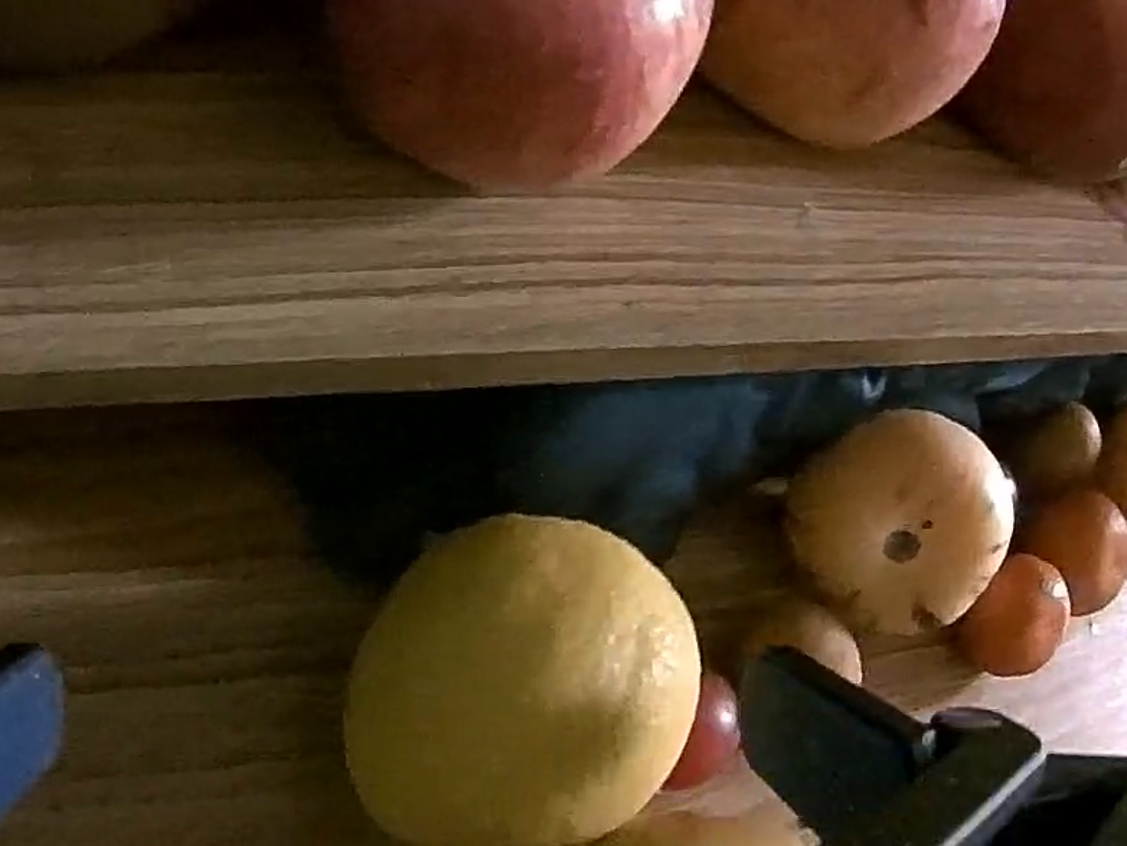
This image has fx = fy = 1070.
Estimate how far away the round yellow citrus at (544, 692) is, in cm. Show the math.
Actual size ≈ 5.4 cm
Opposite edges: (352, 673), (694, 707)
Size in the image = √((694 - 352)² + (707 - 673)²) = 344 px
Distance from the camera = focal length × actual size / size in the image = 1070 × 5.4 / 344 = 16.8 cm
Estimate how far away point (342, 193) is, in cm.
16.5
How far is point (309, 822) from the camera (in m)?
0.182
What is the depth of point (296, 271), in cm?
15.8
